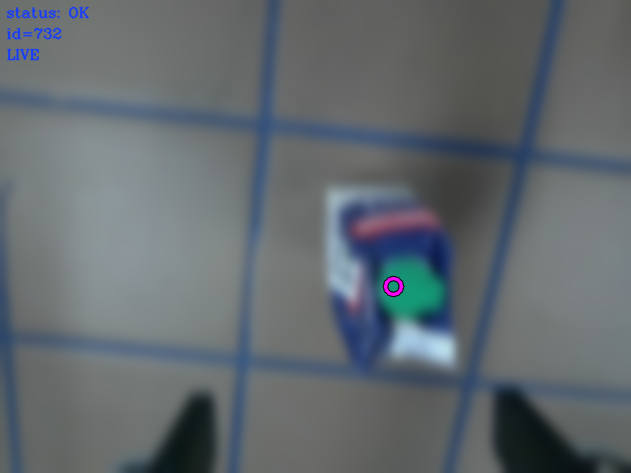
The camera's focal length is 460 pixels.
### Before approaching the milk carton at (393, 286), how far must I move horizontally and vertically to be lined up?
2.9 centimeters right, 2.0 centimeters up

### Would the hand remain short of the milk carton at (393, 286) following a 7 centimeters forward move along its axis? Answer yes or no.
yes

